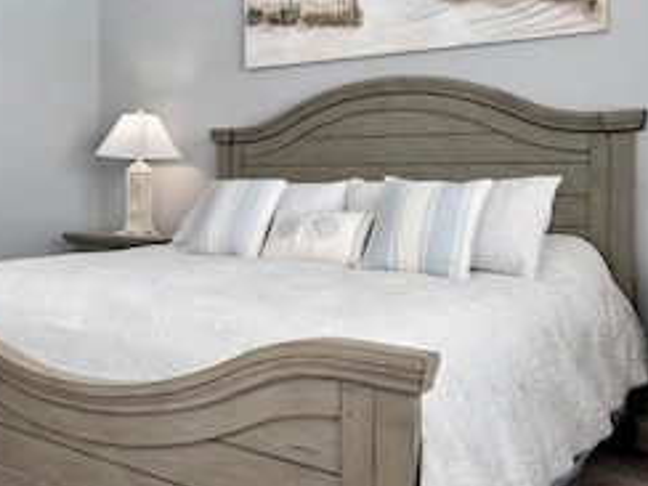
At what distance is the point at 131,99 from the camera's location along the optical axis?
4.66 meters

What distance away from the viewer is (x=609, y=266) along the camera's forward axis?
3.43 metres

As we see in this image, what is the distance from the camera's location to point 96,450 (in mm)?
2016

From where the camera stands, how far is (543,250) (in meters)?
3.14

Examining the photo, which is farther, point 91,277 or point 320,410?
point 91,277

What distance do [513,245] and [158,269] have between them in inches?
45.8

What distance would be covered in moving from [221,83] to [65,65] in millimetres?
985

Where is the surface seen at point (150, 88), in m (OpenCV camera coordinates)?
(-0.99, -0.88, 4.58)

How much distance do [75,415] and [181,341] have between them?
0.38 metres

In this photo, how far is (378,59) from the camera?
3.89 m

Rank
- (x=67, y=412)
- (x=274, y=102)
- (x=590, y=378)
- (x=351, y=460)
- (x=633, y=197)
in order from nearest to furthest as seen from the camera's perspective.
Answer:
1. (x=351, y=460)
2. (x=67, y=412)
3. (x=590, y=378)
4. (x=633, y=197)
5. (x=274, y=102)

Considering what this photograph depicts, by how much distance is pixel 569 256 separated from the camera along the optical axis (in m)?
3.14

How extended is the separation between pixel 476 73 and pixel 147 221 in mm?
1768

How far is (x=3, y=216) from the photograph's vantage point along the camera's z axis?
420 cm

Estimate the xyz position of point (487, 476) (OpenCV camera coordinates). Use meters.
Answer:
(0.29, 0.44, 1.68)

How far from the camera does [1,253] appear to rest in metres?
4.20

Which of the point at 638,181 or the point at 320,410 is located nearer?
the point at 320,410

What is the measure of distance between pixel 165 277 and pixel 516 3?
200 centimetres

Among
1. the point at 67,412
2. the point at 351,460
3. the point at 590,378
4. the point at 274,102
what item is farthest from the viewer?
the point at 274,102

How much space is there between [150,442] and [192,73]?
2.90 meters

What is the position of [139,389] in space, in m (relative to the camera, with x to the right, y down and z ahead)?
(-0.44, 0.35, 1.91)

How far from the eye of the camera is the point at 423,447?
5.13 ft

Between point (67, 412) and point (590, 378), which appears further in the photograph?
point (590, 378)
